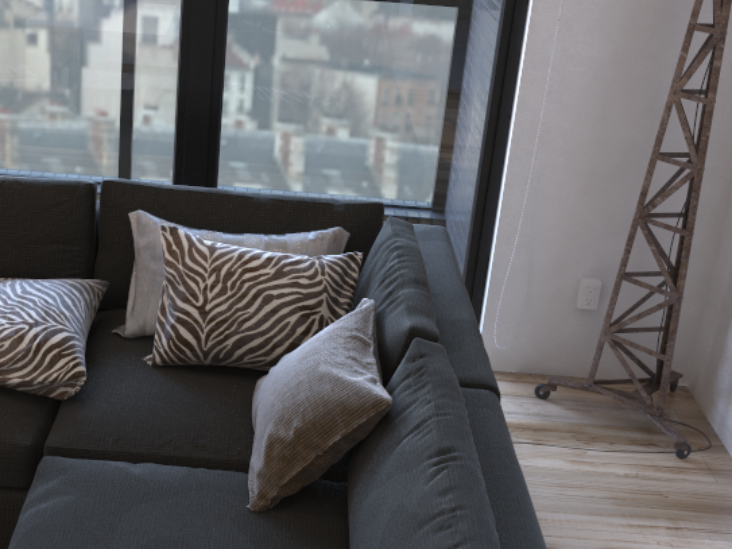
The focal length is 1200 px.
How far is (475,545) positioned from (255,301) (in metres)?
1.15

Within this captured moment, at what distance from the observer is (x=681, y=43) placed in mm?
3578

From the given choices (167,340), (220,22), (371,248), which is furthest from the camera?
(220,22)

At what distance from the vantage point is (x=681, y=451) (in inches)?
140

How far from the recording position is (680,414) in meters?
3.83

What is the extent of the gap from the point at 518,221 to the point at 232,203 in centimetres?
100

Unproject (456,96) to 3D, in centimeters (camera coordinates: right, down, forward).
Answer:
(27, -55, 369)

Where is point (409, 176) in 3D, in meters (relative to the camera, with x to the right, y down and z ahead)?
(0.13, -0.31, 3.78)

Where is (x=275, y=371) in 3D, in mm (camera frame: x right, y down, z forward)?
(-201, 215, 2658)

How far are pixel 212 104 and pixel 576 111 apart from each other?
3.61 ft

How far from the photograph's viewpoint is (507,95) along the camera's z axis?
3.66m

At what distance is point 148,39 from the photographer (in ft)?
11.7

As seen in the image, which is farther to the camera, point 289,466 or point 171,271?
point 171,271

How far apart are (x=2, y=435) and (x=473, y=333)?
1102 millimetres

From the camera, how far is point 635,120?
3.66 metres

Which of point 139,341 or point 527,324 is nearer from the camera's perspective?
point 139,341

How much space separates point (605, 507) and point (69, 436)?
1477 mm

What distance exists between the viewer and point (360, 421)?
7.77 ft

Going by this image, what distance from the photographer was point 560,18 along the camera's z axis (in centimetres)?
353

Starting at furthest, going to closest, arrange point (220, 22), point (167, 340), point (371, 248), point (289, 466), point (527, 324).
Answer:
point (527, 324)
point (220, 22)
point (371, 248)
point (167, 340)
point (289, 466)

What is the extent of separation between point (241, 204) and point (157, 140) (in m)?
0.62

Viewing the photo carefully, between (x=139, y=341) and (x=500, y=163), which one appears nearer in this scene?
(x=139, y=341)

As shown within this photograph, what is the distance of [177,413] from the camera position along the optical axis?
274 centimetres
